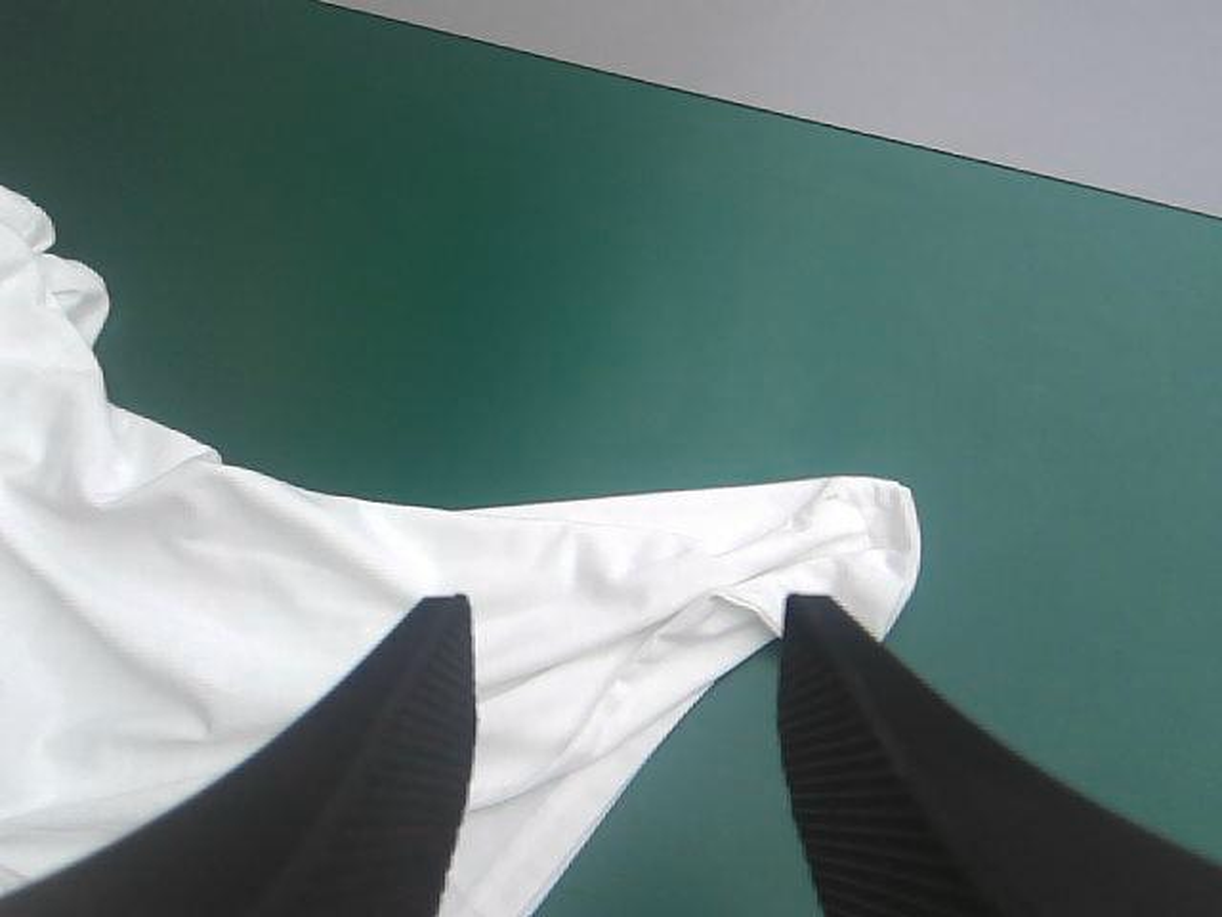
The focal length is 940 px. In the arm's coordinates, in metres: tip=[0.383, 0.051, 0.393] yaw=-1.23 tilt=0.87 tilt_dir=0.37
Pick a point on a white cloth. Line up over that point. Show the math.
White cloth: at (188, 597)
Going straight down, the gripper lands at: (629, 854)
Error right in the picture ≈ -0.211 m
Error up in the picture ≈ 0.109 m
Picture right, in the arm's axes = (cos(yaw), sin(yaw)) = (cos(-1.23), sin(-1.23)) = (0.334, -0.942)
Picture up, in the arm's axes = (-sin(yaw), cos(yaw)) = (0.942, 0.334)
Move = error right × picture right + error up × picture up = -0.211 × (0.334, -0.942) + 0.109 × (0.942, 0.334) = (0.032, 0.235) m
Target = tip + move = (0.383, 0.051) + (0.032, 0.235) = (0.415, 0.286) m
Distance to move = √(0.032² + 0.235²) = 0.237 m
Lined up already (within 0.02 m)? 0.237 ≥ 0.02, so no
